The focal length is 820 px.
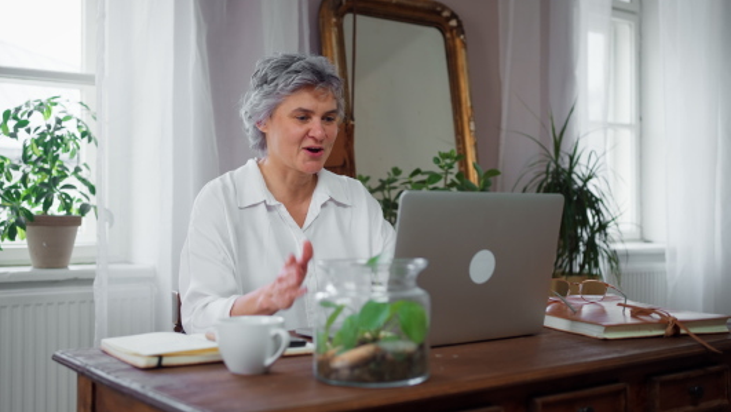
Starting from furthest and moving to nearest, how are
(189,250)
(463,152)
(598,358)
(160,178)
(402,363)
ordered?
(463,152) → (160,178) → (189,250) → (598,358) → (402,363)

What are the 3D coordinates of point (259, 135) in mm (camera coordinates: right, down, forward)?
(-279, -185, 2144)

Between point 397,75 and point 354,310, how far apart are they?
7.58 ft

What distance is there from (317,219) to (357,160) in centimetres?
113

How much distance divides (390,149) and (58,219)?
1.33 meters

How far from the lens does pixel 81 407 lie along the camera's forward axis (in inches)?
53.3

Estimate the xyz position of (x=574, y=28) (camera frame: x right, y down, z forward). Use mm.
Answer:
(969, -823, 3787)

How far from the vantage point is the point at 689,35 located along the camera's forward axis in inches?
163

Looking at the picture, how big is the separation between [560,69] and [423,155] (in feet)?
2.79

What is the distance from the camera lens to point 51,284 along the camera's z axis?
2.55 m

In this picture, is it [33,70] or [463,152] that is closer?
[33,70]

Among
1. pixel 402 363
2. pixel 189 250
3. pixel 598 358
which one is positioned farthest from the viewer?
pixel 189 250

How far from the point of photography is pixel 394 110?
3320 millimetres

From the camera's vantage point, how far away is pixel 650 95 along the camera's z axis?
181 inches

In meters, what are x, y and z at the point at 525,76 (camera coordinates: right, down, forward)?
(0.73, -0.59, 3.72)

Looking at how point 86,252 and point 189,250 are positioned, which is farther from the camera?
point 86,252

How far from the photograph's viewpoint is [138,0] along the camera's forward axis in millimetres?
2549

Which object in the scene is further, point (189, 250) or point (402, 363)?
point (189, 250)

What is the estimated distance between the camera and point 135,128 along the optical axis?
2533mm

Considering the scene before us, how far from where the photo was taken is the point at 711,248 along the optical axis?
417 centimetres

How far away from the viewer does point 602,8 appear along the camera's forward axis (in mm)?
3825

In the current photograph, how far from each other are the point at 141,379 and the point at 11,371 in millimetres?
1452

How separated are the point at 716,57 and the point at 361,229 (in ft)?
9.52
